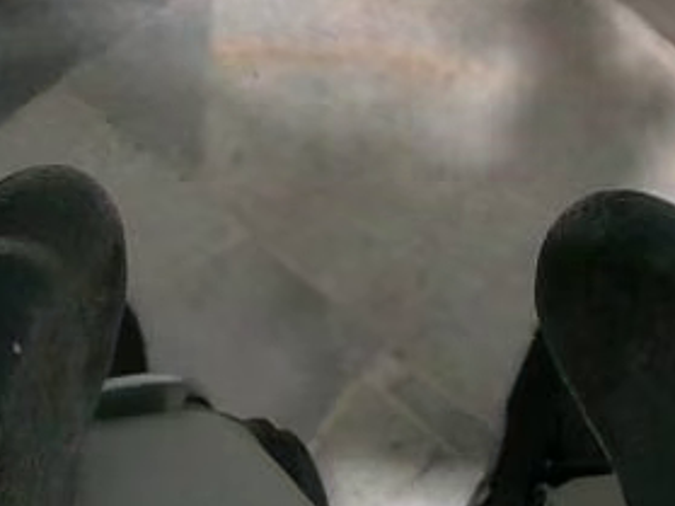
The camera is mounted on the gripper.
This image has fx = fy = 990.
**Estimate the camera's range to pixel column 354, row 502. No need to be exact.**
65 centimeters

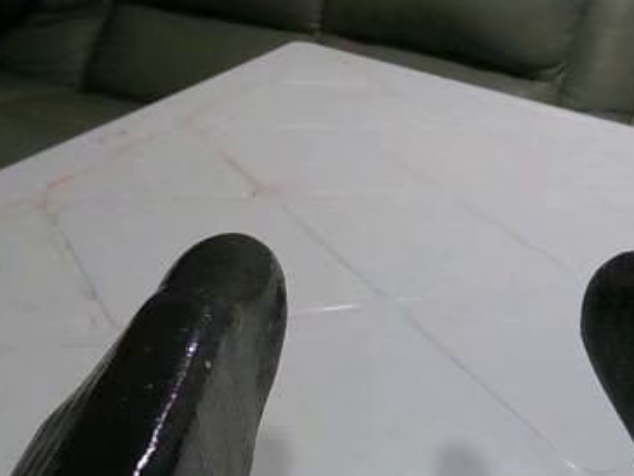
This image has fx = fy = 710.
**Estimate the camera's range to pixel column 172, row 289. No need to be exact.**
9 centimeters

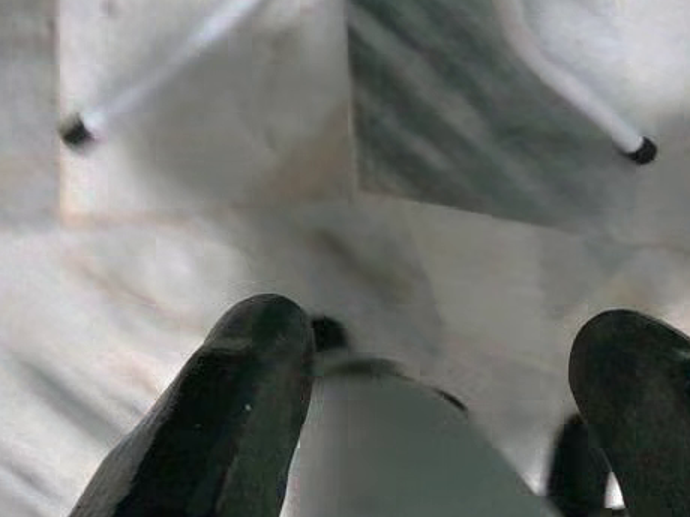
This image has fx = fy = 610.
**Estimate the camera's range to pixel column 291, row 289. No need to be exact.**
63 centimeters

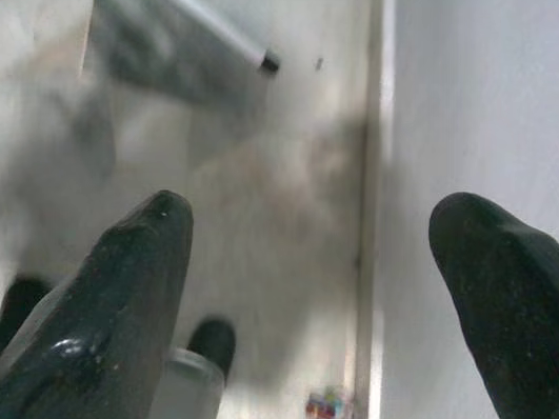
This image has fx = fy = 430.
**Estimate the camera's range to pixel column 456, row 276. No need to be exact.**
9 centimeters

